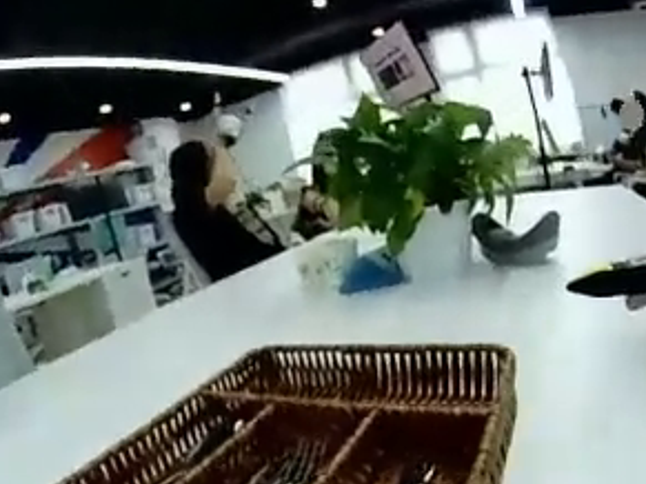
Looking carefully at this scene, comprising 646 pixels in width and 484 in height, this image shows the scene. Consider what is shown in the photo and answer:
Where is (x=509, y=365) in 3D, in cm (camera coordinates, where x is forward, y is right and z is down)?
(30.9, 13.5, 8.4)

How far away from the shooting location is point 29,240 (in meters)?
3.568

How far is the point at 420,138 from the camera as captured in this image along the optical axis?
690 millimetres

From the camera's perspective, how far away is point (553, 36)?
4.038 meters

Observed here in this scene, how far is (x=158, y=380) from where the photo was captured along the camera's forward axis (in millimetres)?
580

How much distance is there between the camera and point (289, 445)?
0.328 meters

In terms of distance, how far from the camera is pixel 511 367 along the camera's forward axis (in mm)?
311

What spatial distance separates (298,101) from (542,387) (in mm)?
5109

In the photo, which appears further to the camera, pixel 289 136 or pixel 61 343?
pixel 289 136

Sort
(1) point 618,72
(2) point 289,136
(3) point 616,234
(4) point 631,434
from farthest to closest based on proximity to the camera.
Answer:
(2) point 289,136
(1) point 618,72
(3) point 616,234
(4) point 631,434

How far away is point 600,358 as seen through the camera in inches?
14.91

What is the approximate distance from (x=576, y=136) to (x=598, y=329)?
4.411 meters

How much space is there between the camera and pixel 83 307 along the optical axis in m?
2.614

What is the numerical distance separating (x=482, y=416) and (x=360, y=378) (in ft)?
0.516

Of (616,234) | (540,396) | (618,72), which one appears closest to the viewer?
(540,396)

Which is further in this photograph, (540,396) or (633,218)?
(633,218)

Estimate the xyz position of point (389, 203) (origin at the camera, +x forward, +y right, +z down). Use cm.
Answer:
(72.0, 10.3, -6.1)

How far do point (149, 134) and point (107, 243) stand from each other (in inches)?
66.24

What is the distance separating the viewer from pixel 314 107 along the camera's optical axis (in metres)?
5.084

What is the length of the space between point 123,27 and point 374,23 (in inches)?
92.56

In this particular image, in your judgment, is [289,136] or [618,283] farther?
[289,136]

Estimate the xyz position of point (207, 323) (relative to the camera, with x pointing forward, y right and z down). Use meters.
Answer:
(0.838, -0.213, 0.148)

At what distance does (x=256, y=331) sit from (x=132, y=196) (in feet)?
13.838
